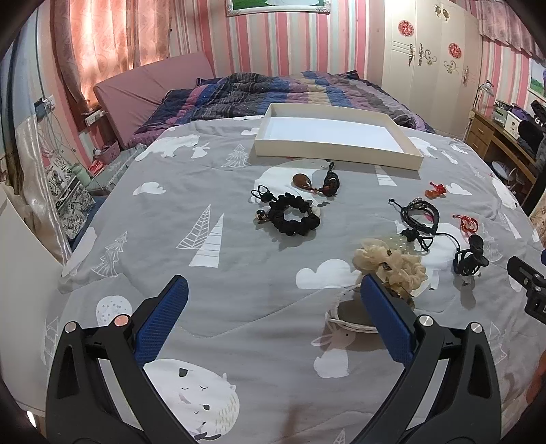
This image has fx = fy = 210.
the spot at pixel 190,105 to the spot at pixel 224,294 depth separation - 1202 mm
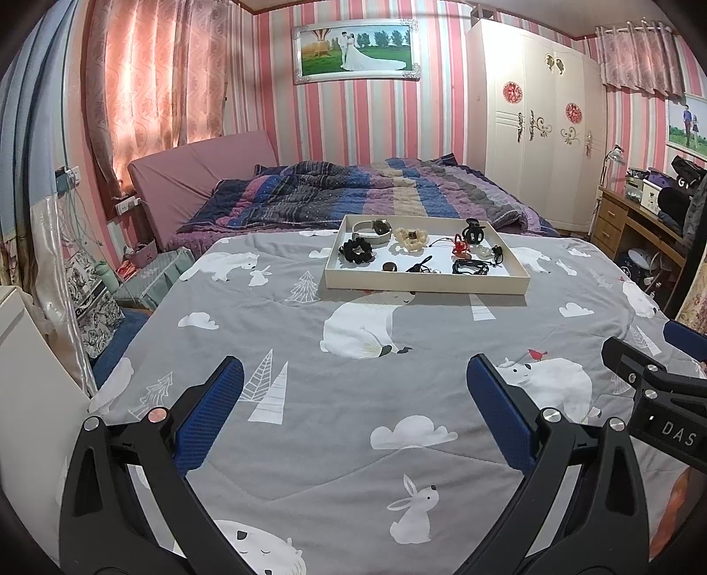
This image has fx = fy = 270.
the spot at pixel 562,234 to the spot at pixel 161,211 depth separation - 1118 mm
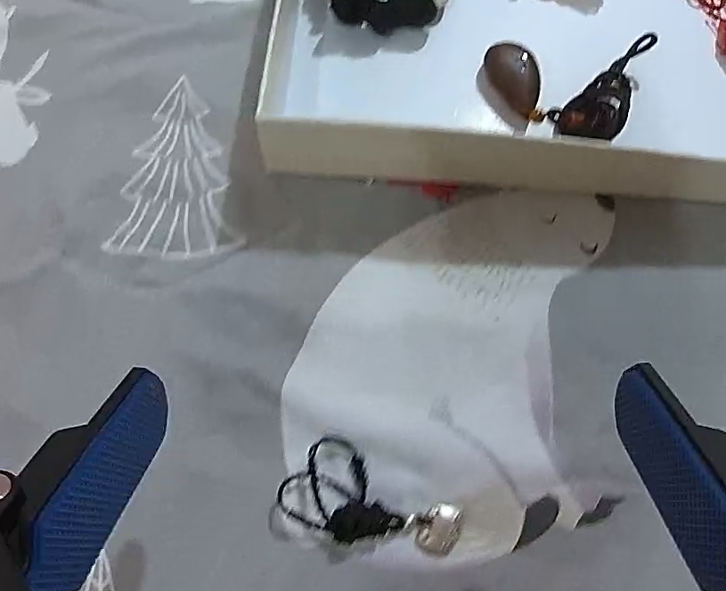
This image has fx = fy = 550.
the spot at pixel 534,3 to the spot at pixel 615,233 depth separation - 41 mm
